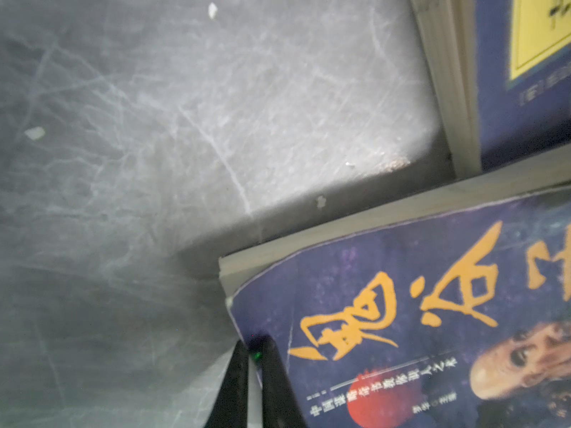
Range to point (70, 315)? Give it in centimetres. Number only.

8.5

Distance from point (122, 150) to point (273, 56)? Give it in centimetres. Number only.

6.1

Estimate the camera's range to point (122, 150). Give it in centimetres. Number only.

7.8

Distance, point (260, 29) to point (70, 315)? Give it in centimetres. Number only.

12.3

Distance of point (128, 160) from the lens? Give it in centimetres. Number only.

7.9

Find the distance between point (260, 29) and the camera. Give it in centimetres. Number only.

8.2

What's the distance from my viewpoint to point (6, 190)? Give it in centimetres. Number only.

7.1

